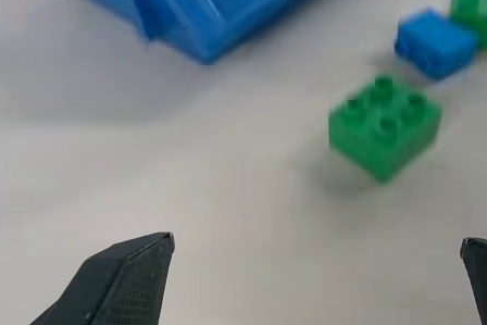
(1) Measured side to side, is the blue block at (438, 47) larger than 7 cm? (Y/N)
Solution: N
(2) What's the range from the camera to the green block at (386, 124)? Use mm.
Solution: The green block at (386, 124) sits about 162 mm away.
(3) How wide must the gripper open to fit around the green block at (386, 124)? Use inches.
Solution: I'd estimate 1.5 in.
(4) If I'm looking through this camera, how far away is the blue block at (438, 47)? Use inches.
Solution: Around 7.5 in.
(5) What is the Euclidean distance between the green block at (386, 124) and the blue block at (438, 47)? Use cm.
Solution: It's about 5.7 cm.
